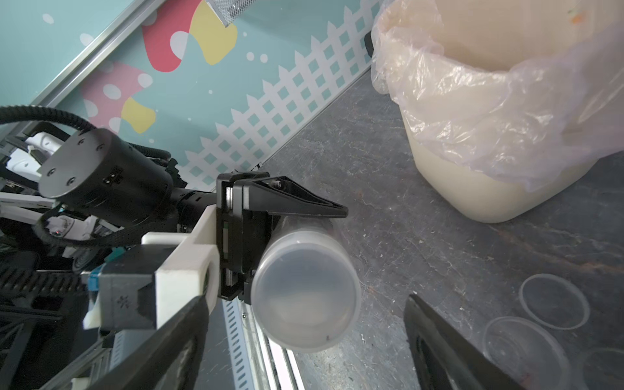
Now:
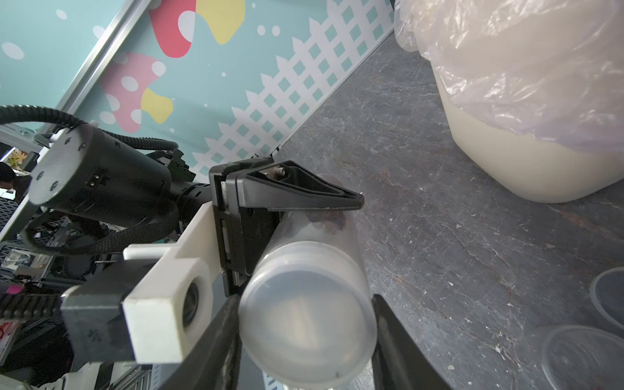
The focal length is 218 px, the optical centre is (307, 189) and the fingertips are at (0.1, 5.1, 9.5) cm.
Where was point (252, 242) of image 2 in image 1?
[249, 243]
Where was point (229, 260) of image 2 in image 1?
[226, 260]
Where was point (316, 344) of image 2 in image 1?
[315, 317]
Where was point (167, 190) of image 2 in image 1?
[169, 194]
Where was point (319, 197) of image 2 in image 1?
[313, 205]
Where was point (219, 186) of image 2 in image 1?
[225, 191]
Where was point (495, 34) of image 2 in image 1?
[443, 94]
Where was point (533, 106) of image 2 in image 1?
[468, 146]
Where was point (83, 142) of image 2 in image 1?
[101, 144]
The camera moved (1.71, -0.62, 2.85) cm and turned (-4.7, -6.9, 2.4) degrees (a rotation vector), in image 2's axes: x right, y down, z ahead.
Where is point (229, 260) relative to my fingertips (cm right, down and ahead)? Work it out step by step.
Same point in image 1: (226, 260)
Lens distortion: small
Without the rotation = (226, 260) rotated by (4.7, 6.9, -2.4) degrees = (259, 241)
Shift in x = 259 − 229 = 30 px
Pixels from centre = 259 − 307 = -48 px
Depth = (focal length × move right − pixels from centre × move ahead) / shift = (218 × 1.71 − (-48) × 2.85) / 30 = (372.78 − (-136.8)) / 30 = 509.58 / 30 = 17.0 cm
Right of the camera ≈ -6.0 cm
Down from the camera ≈ 5.2 cm
Offset = (right, down, depth) − fingertips = (-6.0, 5.2, 17.0) − (0.1, 5.1, 9.5) = (-6.1, 0.1, 7.5) cm
Between the fingers? no
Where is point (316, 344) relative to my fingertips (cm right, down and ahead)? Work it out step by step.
Same point in image 1: (315, 317)
Lens distortion: small
Without the rotation = (315, 317) rotated by (4.7, 6.9, -2.4) degrees = (345, 294)
Shift in y = 294 − 344 = -50 px
Pixels from centre = 294 − 189 = 105 px
Depth = (focal length × move down − pixels from centre × move ahead) / shift = (218 × (-0.62) − 105 × 2.85) / (-50) = (-135.16 − 299.25) / (-50) = -434.41 / (-50) = 8.7 cm
Right of the camera ≈ 0.4 cm
Down from the camera ≈ 5.8 cm
Offset = (right, down, depth) − fingertips = (0.4, 5.8, 8.7) − (0.1, 5.1, 9.5) = (0.3, 0.7, -0.8) cm
Between the fingers? yes
